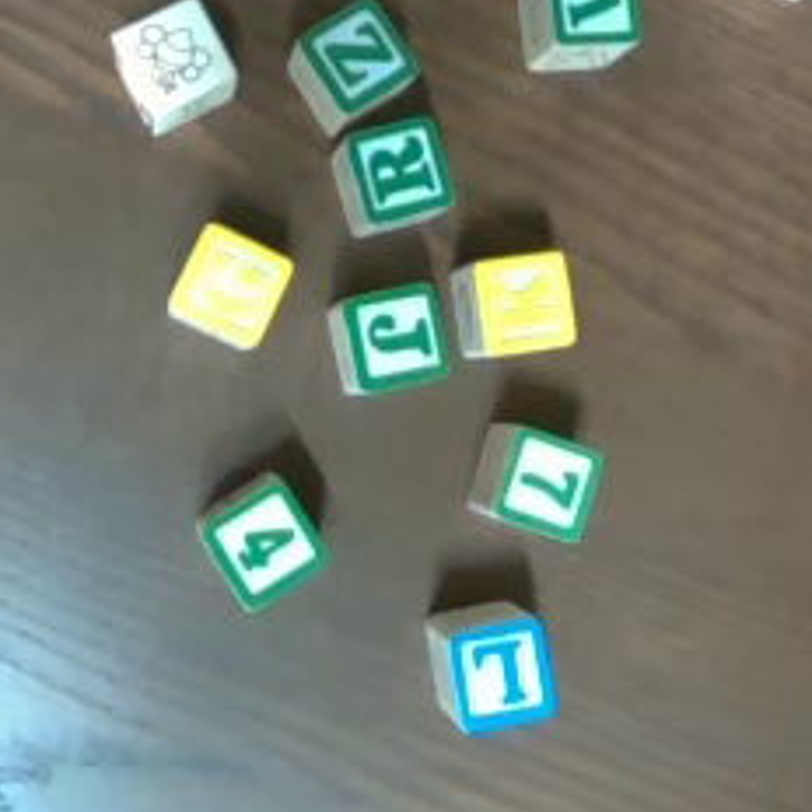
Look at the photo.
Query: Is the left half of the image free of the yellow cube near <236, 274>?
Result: no
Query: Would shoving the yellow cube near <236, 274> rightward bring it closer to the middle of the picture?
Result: yes
